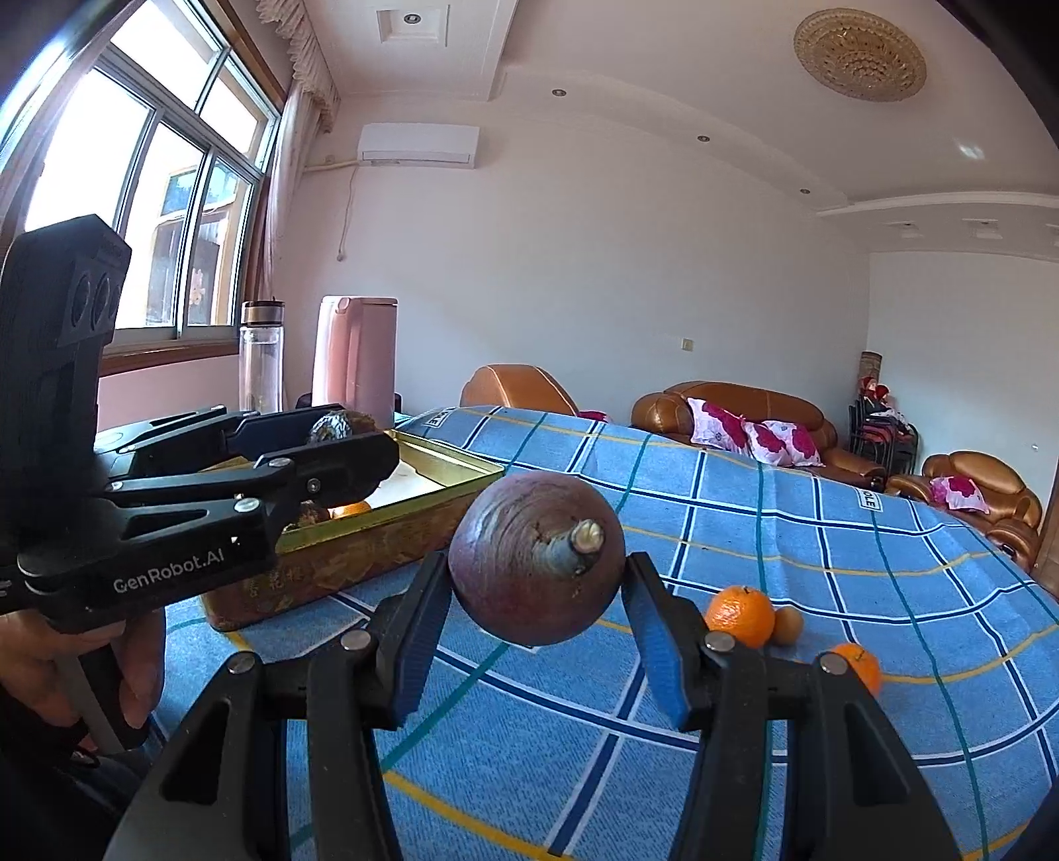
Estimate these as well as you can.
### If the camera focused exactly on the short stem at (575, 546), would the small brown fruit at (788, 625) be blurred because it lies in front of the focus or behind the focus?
behind the focus

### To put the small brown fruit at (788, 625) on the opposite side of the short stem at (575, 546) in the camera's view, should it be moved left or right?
left

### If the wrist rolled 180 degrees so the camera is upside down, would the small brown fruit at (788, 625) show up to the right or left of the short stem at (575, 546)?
left

